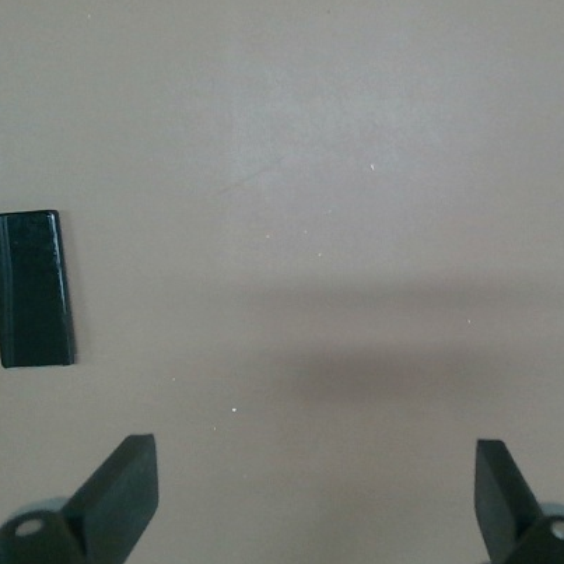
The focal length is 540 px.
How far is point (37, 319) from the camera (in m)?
0.544
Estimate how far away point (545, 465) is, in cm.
56.3
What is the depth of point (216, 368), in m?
0.553
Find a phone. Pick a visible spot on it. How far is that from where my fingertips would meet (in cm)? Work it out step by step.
Where the fingertips would meet: at (321, 451), depth ≈ 16.4 cm
Phone: at (25, 258), depth ≈ 53.7 cm
Ahead = object depth - fingertip depth = 53.7 - 16.4 = 37.3 cm
Right of the fingertips ≈ -32.1 cm
Down from the fingertips ≈ -5.6 cm
Distance = sqrt(ahead^2 + right^2 + down^2) = sqrt(37.3^2 + (-32.1)^2 + (-5.6)^2) = 49.5 cm
